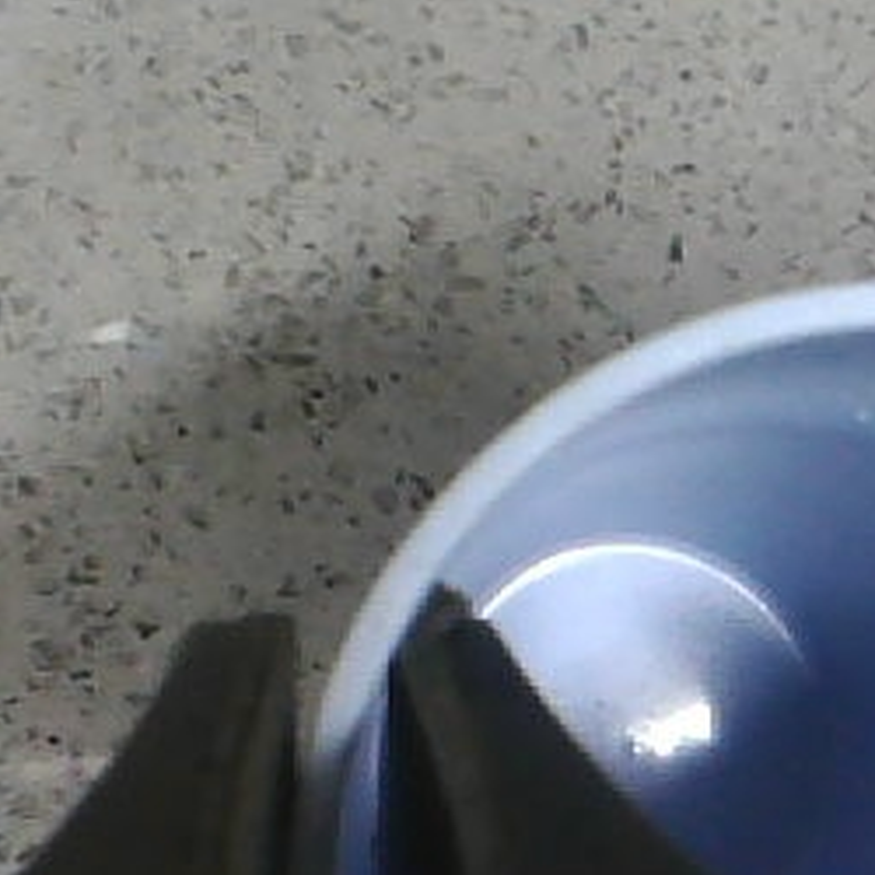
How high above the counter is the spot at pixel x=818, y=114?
about 0 mm
